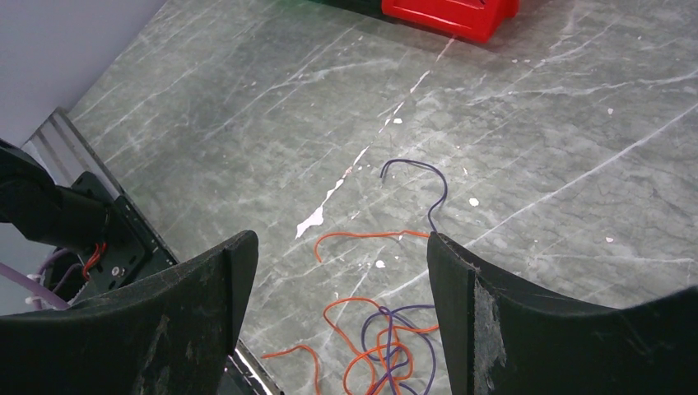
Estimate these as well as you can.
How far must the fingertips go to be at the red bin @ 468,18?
roughly 27.2cm
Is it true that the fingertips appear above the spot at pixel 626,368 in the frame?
yes
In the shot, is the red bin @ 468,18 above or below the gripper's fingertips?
above
